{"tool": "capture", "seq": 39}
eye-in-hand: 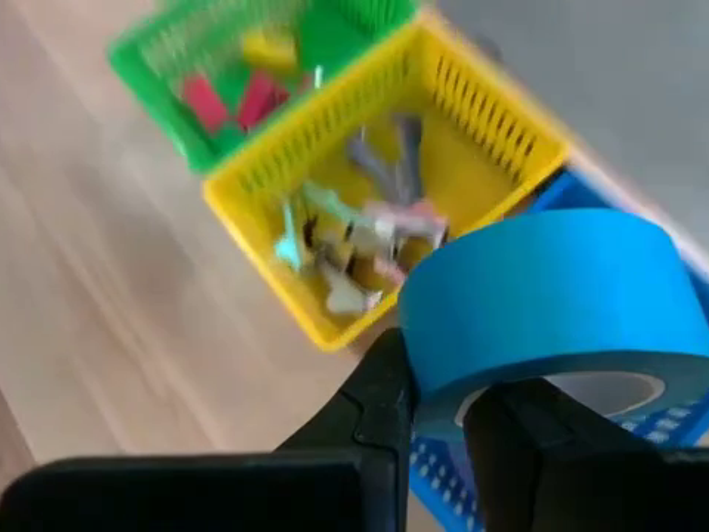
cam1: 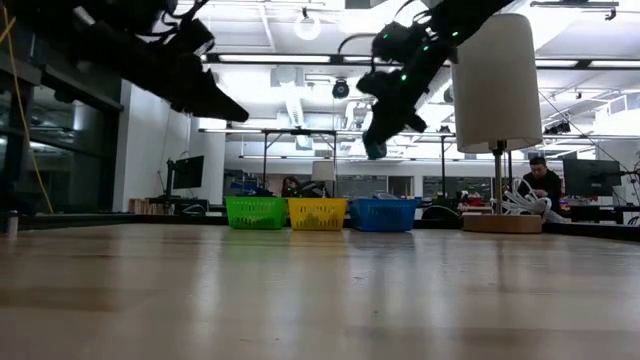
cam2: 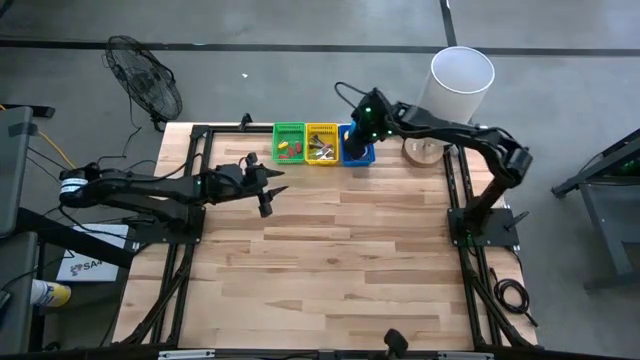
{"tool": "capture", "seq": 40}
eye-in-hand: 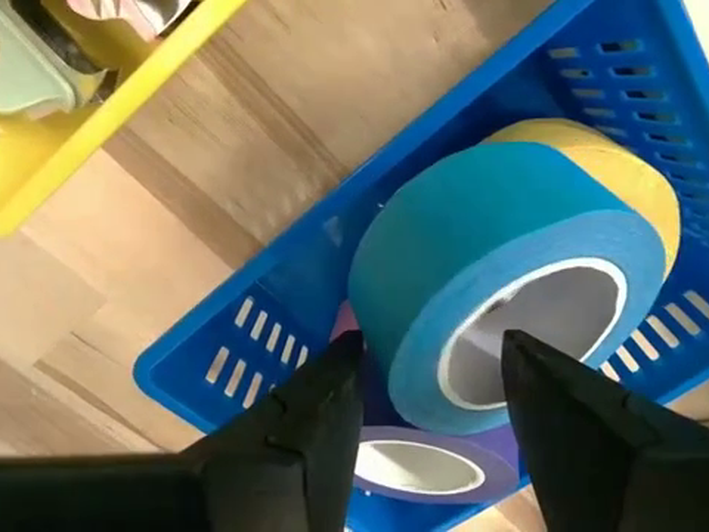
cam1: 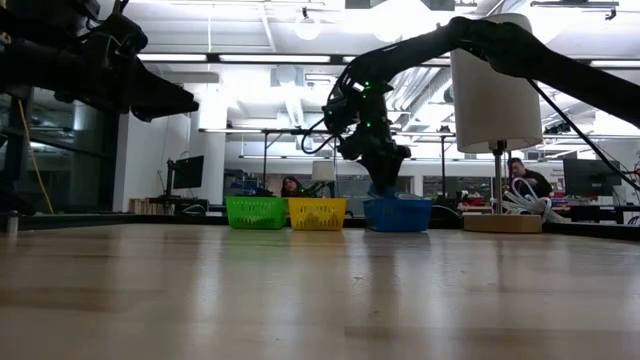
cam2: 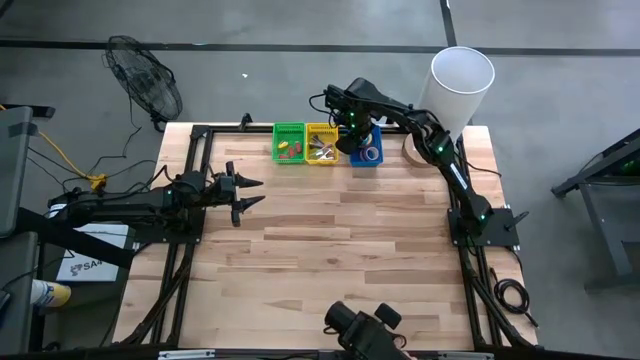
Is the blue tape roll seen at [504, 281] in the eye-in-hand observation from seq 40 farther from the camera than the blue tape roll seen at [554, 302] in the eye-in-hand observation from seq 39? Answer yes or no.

Yes.

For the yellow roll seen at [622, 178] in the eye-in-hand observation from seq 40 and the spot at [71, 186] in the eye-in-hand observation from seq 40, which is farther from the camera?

spot at [71, 186] in the eye-in-hand observation from seq 40

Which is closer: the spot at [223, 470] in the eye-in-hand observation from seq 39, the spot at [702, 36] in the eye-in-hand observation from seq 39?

spot at [223, 470] in the eye-in-hand observation from seq 39

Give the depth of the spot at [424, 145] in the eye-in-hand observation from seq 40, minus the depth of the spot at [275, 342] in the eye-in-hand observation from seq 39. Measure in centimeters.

-12.3

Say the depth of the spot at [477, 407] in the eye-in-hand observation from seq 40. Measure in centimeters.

10.9

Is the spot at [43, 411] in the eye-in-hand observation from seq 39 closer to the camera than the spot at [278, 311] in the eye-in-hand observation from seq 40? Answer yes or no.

No.

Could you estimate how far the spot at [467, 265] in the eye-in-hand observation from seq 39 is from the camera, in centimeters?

7.6

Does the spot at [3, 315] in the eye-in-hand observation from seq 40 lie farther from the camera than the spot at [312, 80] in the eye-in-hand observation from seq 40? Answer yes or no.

Yes.

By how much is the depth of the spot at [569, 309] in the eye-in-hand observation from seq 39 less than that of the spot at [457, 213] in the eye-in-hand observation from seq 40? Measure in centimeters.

2.3

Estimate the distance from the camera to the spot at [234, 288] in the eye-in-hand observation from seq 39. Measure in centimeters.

29.2

